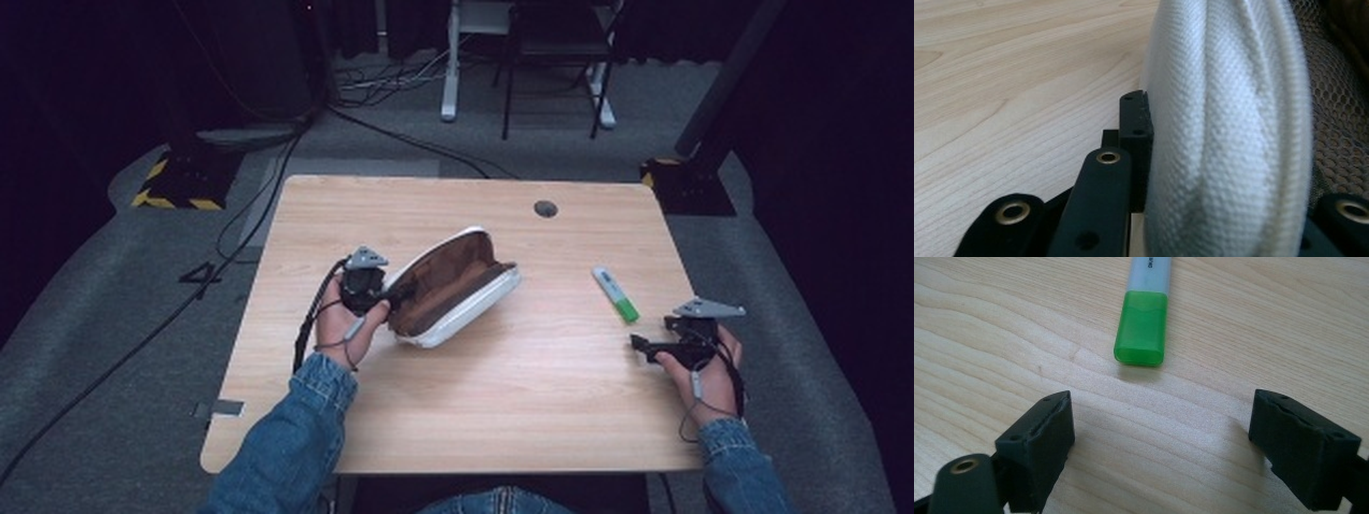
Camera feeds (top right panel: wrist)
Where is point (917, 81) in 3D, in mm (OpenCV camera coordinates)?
(-149, -31, 179)

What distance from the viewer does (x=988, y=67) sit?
7.92 inches

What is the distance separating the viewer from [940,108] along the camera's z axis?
0.17 meters

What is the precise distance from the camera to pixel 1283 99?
0.07 meters

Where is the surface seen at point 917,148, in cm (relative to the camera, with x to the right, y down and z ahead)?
(-12.9, 1.1, 15.5)

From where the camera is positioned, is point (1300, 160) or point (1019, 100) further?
point (1019, 100)

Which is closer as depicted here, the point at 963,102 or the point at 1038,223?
the point at 1038,223

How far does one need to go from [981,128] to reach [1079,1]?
0.559 feet

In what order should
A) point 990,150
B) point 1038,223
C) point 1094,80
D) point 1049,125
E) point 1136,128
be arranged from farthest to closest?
point 1094,80, point 1049,125, point 990,150, point 1136,128, point 1038,223

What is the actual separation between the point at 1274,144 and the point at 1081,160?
13.6 cm

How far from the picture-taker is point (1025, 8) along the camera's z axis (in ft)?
0.82

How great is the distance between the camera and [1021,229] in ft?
0.19

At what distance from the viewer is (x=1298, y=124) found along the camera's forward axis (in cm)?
6.4

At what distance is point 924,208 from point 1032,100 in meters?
0.09

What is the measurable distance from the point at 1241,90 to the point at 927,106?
19.0cm

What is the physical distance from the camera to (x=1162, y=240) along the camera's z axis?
7.2 centimetres

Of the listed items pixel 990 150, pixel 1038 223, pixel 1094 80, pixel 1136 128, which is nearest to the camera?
pixel 1038 223

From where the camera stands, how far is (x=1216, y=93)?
2.78 inches

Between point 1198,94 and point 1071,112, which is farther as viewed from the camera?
point 1071,112

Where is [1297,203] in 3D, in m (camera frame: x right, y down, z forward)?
(0.032, 0.016, 0.059)

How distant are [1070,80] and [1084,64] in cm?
2.2

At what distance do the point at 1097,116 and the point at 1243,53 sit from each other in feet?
0.47

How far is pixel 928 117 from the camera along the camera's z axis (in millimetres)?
167
